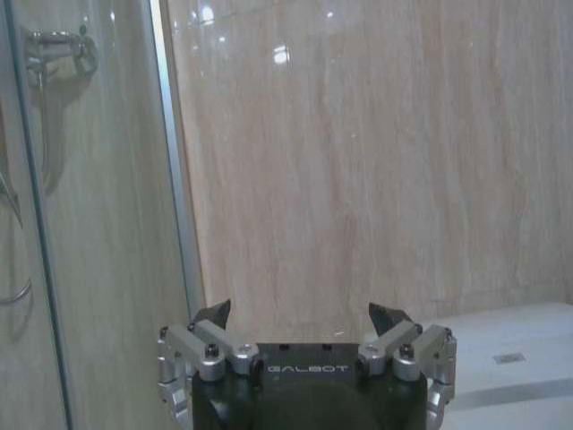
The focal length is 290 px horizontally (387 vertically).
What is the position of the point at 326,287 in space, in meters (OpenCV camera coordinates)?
(0.086, 0.123, 0.712)

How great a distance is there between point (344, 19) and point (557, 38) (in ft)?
1.537

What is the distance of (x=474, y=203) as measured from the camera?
0.674 meters

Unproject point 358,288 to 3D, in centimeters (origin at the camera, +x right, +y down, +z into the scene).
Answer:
(16.4, 12.5, 70.6)

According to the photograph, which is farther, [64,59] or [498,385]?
[64,59]

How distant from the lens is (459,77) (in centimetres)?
66.4

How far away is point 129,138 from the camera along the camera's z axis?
0.578m

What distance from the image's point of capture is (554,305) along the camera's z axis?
58.7 centimetres

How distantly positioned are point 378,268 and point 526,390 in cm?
32.3

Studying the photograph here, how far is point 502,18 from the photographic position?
65.1cm

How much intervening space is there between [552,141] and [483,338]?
1.292 ft

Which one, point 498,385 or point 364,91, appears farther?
point 364,91

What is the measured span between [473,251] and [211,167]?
647 mm

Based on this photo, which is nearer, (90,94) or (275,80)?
(90,94)

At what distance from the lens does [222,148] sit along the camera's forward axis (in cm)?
72.3

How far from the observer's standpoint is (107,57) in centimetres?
57.8

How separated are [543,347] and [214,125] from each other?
0.737 metres

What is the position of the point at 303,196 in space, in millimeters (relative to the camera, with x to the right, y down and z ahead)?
(31, -43, 708)

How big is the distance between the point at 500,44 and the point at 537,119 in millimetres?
152

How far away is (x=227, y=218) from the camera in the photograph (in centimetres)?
72.7

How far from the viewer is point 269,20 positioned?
705mm
